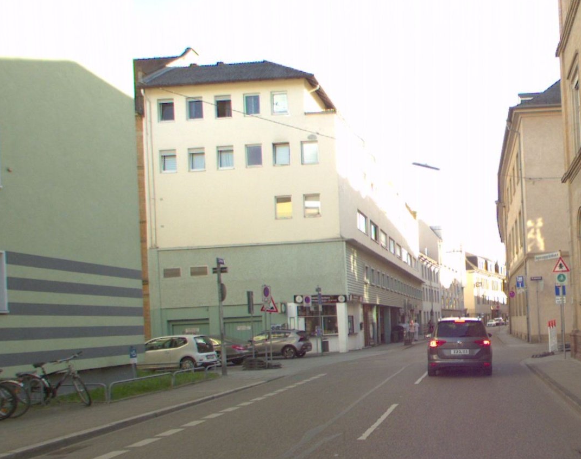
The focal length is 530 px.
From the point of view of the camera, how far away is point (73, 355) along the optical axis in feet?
42.2

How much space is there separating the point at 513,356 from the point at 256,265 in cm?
1708

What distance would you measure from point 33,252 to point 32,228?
0.55 meters

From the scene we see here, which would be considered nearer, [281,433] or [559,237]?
[281,433]

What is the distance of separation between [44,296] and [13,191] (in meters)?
2.42

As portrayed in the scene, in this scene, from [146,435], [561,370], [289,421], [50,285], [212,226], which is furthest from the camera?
[212,226]

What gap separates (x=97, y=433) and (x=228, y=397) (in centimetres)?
423

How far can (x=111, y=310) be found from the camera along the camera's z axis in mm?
17060

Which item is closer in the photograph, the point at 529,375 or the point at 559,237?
the point at 529,375

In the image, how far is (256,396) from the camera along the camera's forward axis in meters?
12.8

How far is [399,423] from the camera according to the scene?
763 cm

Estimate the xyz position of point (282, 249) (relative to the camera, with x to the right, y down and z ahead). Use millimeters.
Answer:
(-197, 1171, 31859)

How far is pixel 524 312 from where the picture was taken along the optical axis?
29422 millimetres

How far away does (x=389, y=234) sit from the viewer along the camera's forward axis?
150 feet

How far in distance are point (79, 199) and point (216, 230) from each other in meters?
16.7

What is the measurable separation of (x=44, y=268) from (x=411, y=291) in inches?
1721

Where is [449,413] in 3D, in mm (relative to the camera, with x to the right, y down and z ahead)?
(2568, 2966, 8128)

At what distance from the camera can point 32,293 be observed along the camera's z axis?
14.7 meters

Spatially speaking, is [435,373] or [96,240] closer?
[435,373]

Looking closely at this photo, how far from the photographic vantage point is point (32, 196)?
15.2 m

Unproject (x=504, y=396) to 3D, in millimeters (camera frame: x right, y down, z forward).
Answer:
(4134, 3200, 9461)

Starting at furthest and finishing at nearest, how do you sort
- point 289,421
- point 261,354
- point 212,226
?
point 212,226 > point 261,354 > point 289,421

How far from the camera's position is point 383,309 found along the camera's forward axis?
43155 millimetres
